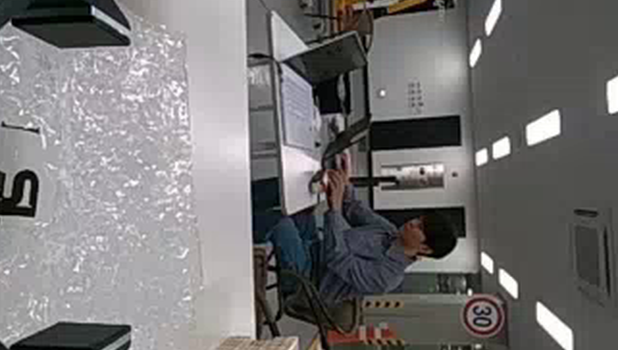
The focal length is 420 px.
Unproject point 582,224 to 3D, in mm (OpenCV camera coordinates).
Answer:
(2567, 461, 3789)

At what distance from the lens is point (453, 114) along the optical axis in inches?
324.26

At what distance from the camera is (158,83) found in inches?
16.41

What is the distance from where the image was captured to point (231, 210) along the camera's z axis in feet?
1.937

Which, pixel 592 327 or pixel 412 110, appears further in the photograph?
pixel 412 110

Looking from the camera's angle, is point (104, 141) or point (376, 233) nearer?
point (104, 141)

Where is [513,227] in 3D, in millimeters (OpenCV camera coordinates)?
(3025, 785, 6042)

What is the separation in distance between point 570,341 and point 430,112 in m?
5.186

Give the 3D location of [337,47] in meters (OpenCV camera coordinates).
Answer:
(0.087, -0.378, 1.239)

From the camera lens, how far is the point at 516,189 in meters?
5.771

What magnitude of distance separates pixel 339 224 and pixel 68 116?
5.109 feet

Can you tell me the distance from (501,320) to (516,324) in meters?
1.955

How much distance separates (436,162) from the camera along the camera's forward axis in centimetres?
836.0

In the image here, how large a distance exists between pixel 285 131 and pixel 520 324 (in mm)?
5932

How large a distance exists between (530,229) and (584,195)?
1650mm

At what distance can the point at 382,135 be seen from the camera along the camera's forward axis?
8.643 metres

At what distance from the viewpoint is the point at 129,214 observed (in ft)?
1.169

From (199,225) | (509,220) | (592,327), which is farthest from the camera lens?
(509,220)

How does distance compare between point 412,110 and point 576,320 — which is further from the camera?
point 412,110

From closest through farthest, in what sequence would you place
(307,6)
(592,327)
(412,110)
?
(592,327), (307,6), (412,110)

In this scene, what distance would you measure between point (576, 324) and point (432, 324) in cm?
323.3

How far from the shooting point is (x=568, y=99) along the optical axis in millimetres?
4006

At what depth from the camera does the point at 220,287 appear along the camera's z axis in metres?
0.540
